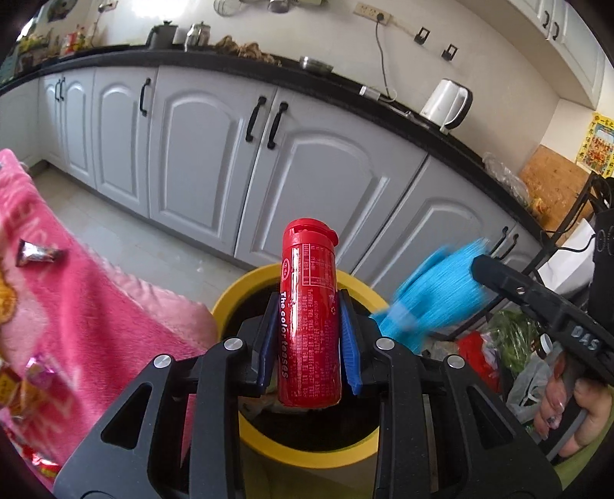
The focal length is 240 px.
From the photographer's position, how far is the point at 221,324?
234mm

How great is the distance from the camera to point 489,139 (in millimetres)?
828

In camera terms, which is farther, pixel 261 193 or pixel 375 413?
pixel 261 193

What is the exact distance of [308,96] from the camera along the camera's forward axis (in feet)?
1.515

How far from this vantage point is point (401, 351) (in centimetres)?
7.1

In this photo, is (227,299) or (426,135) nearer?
(227,299)

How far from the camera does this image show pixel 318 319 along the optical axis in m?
0.094

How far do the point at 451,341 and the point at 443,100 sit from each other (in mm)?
967

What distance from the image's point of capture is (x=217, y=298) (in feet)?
2.623

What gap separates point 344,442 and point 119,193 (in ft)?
3.631

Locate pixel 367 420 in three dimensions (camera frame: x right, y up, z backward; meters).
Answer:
(0.077, -0.227, -0.236)

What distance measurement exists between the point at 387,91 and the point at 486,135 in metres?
0.551

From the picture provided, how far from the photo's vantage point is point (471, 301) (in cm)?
12.0

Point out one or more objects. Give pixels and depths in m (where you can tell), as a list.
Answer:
- yellow-rimmed trash bin (230, 303): 0.255 m
- red cylindrical container (310, 326): 0.092 m
- foil wrapper (37, 251)
- pink blanket-covered table (77, 307)
- cloth (438, 291)

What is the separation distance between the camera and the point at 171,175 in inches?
26.02

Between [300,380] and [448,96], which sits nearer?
[300,380]

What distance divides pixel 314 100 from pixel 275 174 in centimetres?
22.0

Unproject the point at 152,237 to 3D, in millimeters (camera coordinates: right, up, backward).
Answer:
(-660, 27, -852)
